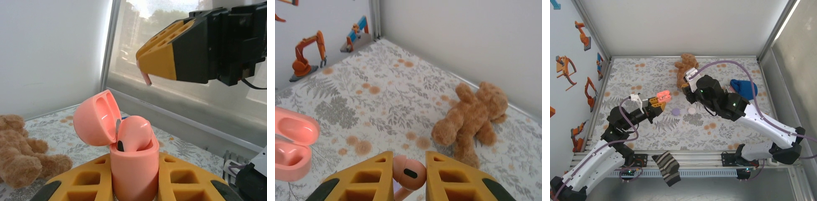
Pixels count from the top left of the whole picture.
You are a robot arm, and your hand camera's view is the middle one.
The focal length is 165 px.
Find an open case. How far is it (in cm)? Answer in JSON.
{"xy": [291, 150], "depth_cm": 12.4}
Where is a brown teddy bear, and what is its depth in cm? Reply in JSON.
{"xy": [472, 119], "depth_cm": 46.4}
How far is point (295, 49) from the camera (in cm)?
60.5
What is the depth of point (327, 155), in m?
0.443
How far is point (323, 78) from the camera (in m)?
0.627
